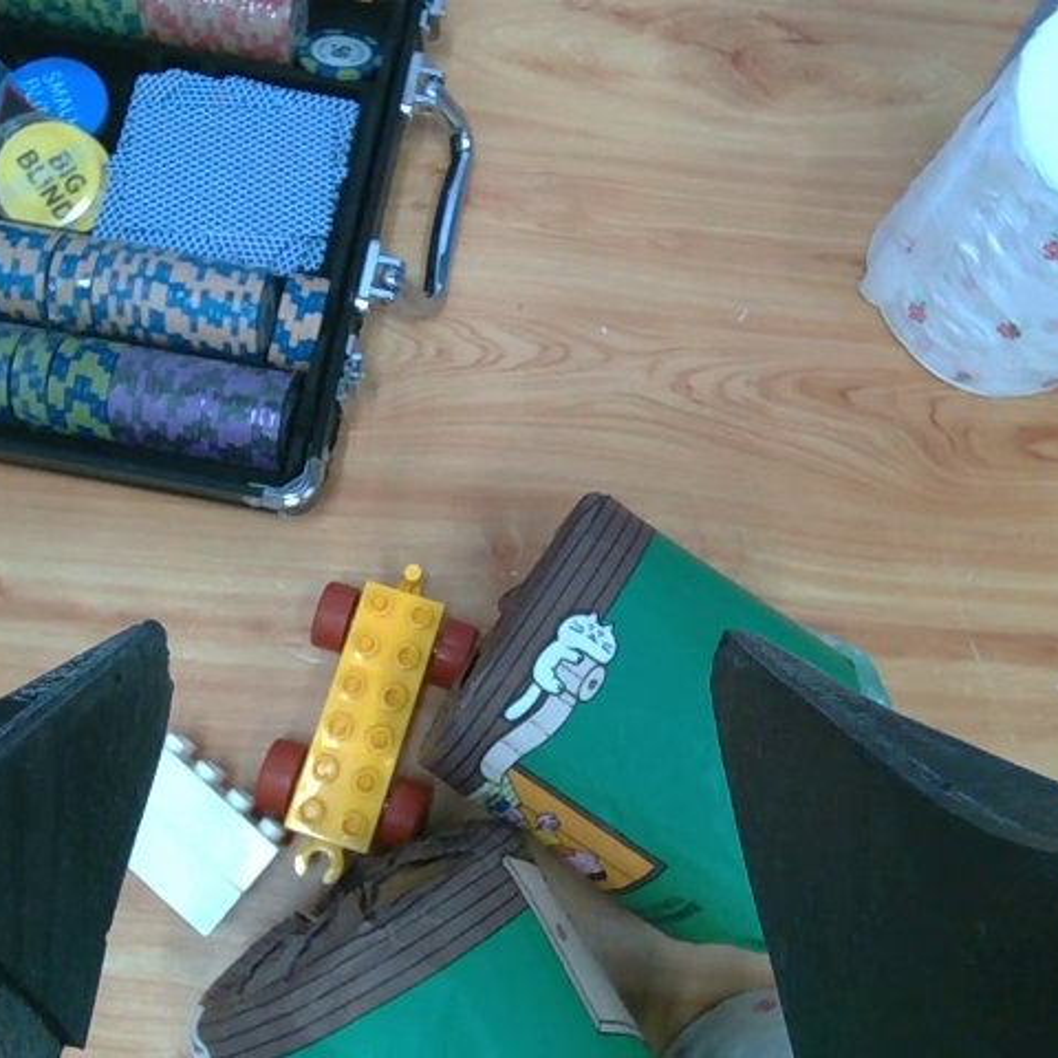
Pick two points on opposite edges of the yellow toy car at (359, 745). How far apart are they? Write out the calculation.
Actual size ≈ 11.3 cm
Endpoints: (321, 858), (420, 570)
Size in pixels = √((420 - 321)² + (858 - 570)²) = 305 px
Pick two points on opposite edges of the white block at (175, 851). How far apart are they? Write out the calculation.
Actual size ≈ 4.4 cm
Endpoints: (146, 885), (230, 788)
Size in pixels = √((230 - 146)² + (885 - 788)²) = 128 px
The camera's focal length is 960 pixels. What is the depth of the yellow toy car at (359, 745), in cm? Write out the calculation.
Distance from the camera = focal length × actual size / size in pixels = 960 × 11.3 / 305 = 35.6 cm
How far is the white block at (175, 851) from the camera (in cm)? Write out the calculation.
Distance from the camera = focal length × actual size / size in pixels = 960 × 4.4 / 128 = 33.0 cm
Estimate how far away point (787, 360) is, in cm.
42.6
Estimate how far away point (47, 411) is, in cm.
36.3
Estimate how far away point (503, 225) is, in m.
0.437
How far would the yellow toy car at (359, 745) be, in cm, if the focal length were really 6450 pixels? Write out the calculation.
Distance from the camera = focal length × actual size / size in pixels = 6450 × 11.3 / 305 = 239.0 cm
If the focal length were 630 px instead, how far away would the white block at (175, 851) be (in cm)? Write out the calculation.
Distance from the camera = focal length × actual size / size in pixels = 630 × 4.4 / 128 = 21.7 cm
